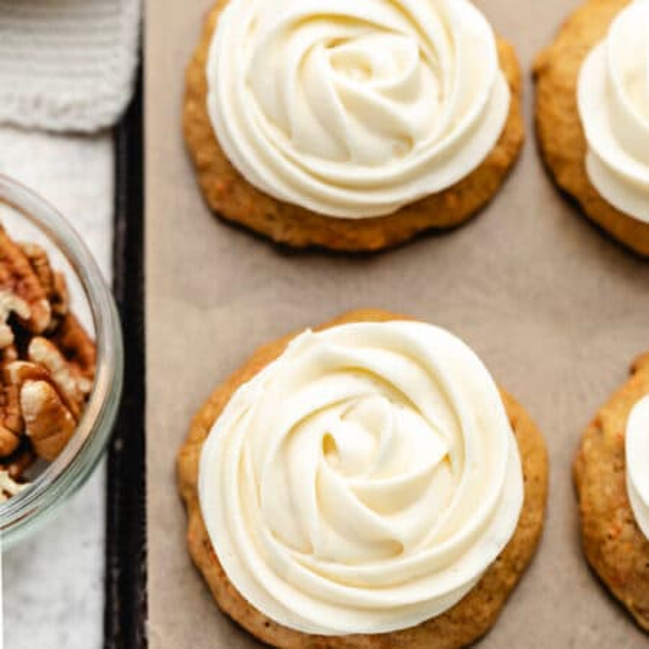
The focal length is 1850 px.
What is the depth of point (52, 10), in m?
0.358
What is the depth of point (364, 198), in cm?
33.3
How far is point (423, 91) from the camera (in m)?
0.334
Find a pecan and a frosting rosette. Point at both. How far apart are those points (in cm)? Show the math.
Pecan: pixel (48, 281), depth: about 33.0 cm
Frosting rosette: pixel (361, 478), depth: about 31.4 cm
Offset in the image plane: about 6.5 cm
Depth offset = 33.0 - 31.4 = 1.6 cm
Distance = sqrt(offset in the image plane^2 + depth offset^2) = sqrt(6.5^2 + 1.6^2) = 6.7 cm
